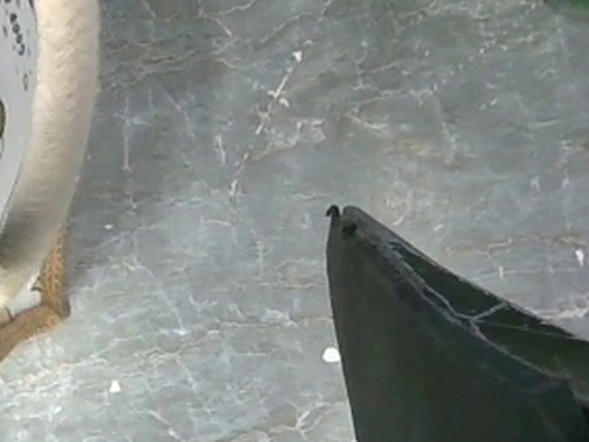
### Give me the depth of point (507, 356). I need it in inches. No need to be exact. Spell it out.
three inches

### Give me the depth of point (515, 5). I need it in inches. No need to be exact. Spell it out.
thirteen inches

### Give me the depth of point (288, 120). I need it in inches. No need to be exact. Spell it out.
fourteen inches

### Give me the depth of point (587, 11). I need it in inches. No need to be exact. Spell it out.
twelve inches

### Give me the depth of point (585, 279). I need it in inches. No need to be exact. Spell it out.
fourteen inches

